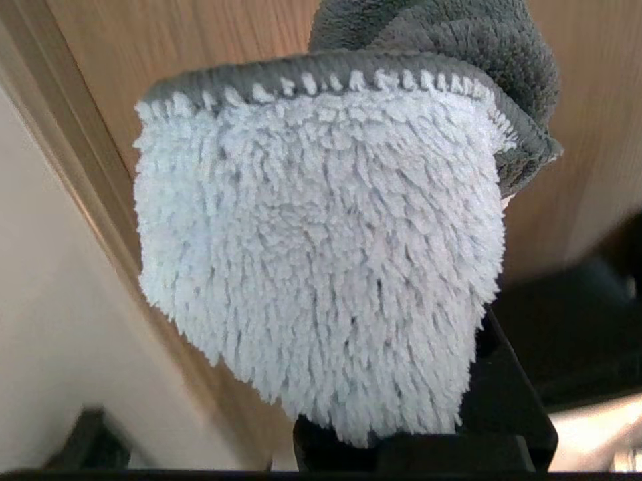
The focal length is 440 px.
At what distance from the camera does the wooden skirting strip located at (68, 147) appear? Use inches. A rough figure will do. 16 in
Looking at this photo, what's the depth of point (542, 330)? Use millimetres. 397 mm
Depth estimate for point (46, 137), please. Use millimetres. 385 mm
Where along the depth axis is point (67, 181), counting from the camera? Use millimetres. 411 mm
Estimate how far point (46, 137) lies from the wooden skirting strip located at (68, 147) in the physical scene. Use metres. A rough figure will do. 0.02 m
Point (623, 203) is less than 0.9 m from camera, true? yes
